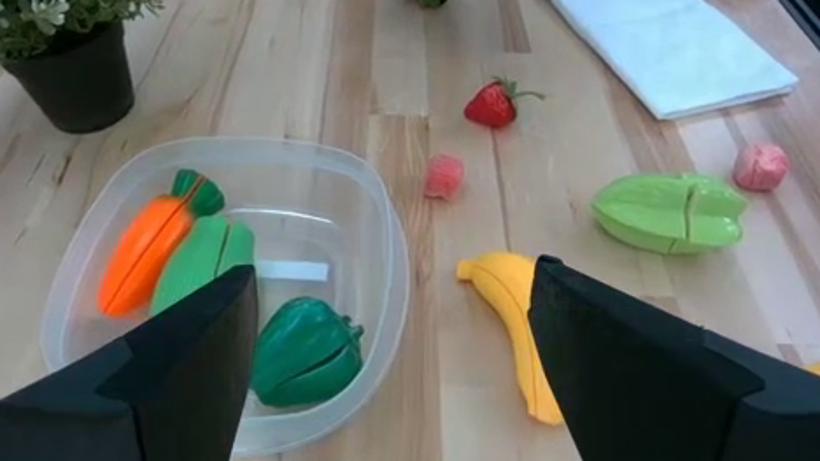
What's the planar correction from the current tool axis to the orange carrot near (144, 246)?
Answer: Move 11.3 cm left and 7.7 cm down.
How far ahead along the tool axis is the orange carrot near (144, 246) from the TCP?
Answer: About 17.7 cm.
